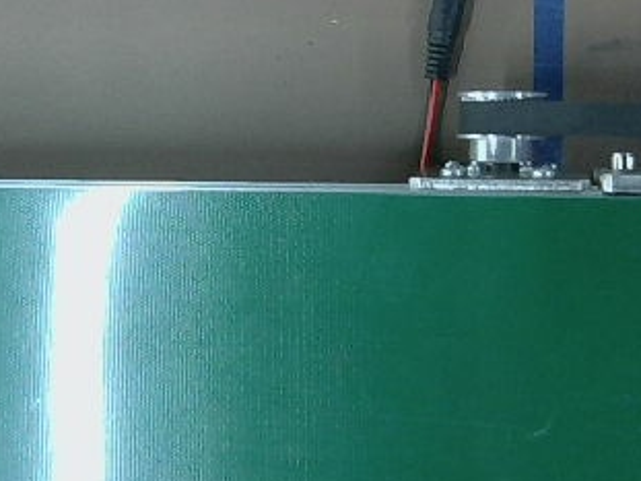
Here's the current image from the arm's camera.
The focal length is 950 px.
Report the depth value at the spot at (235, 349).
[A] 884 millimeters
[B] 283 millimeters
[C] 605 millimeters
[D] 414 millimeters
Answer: [B] 283 millimeters
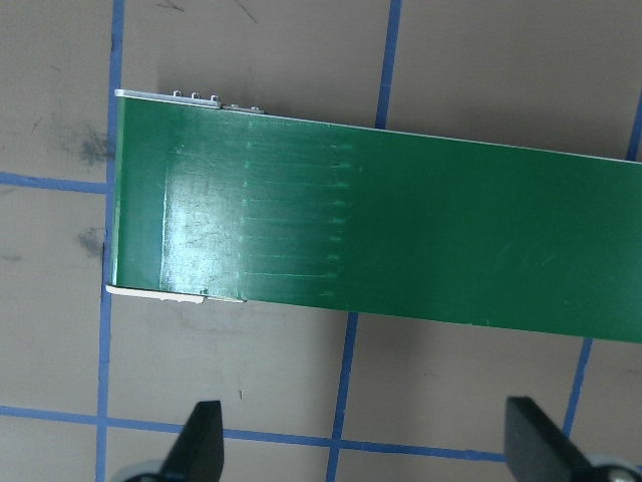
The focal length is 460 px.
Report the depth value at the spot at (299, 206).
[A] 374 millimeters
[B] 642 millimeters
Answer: [A] 374 millimeters
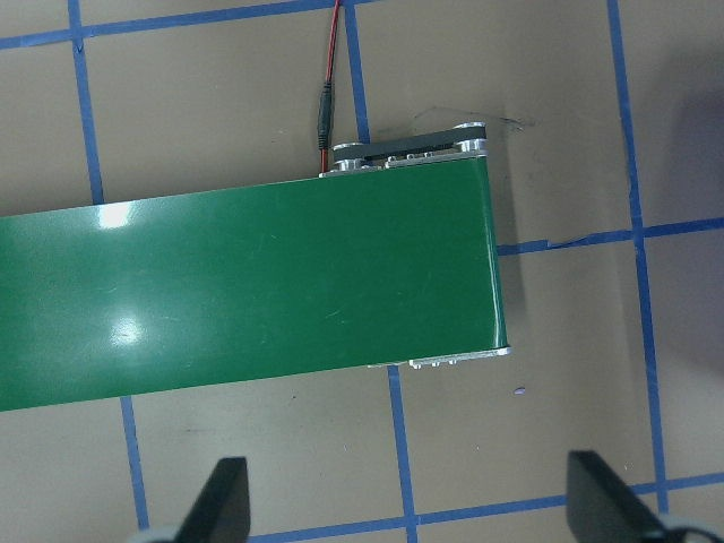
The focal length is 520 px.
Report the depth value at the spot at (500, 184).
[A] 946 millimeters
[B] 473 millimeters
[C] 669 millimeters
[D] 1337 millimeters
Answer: [B] 473 millimeters
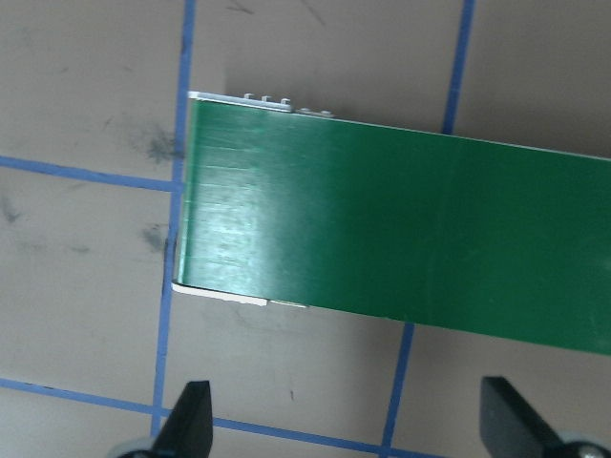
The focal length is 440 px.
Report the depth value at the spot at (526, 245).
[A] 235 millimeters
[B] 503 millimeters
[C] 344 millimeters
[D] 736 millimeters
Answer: [C] 344 millimeters
